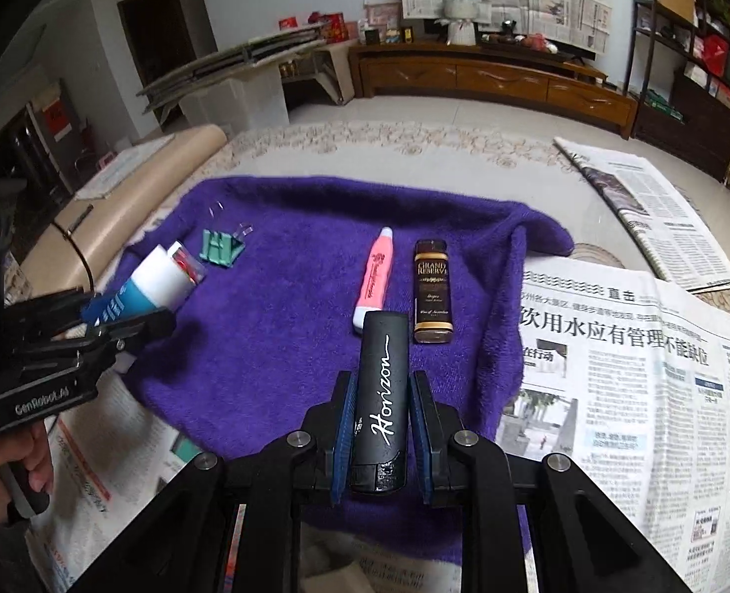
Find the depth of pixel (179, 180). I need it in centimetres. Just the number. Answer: 39.6
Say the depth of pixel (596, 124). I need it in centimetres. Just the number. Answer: 124.7
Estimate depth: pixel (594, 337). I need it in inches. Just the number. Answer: 6.2
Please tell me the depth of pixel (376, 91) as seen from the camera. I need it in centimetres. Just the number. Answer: 169.2
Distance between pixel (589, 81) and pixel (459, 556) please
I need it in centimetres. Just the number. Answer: 213.9
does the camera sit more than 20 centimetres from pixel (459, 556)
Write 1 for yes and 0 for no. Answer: 0
